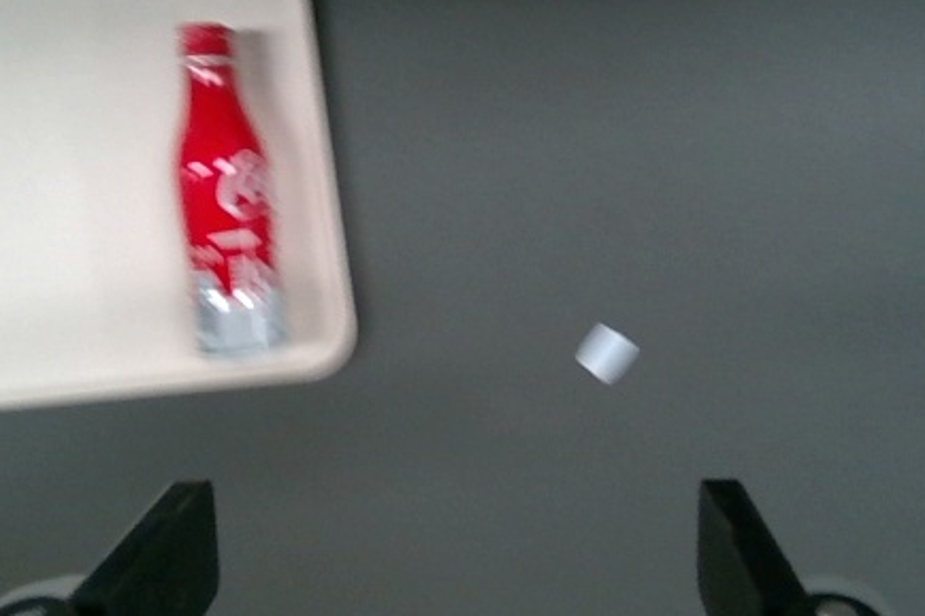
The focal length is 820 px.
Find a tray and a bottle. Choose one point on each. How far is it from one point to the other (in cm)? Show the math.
Tray: at (1, 265), depth ≈ 49.6 cm
Bottle: at (222, 158), depth ≈ 45.2 cm
Difference across the image ≈ 16.3 cm
Depth difference = 49.6 - 45.2 = 4.4 cm
Total distance = √(difference across the image² + depth difference²) = √(16.3² + 4.4²) = 16.9 cm
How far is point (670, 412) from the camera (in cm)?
51.2
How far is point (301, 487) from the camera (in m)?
0.52
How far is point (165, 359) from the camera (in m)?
0.51
